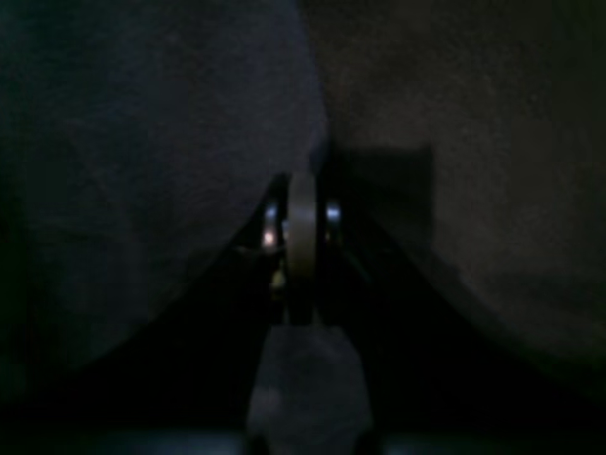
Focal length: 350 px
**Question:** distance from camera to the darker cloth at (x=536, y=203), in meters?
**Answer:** Looks like 0.112 meters.

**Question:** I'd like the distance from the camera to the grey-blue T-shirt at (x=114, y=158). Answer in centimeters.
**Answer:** About 12.9 centimeters.

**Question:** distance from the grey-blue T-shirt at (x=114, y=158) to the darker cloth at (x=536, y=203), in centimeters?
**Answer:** The distance is about 14.9 centimeters.

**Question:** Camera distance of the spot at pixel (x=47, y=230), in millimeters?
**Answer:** About 142 millimeters.

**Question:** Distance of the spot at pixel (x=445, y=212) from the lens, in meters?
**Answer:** Around 0.117 meters.

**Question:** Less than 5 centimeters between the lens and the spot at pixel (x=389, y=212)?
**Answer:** No.

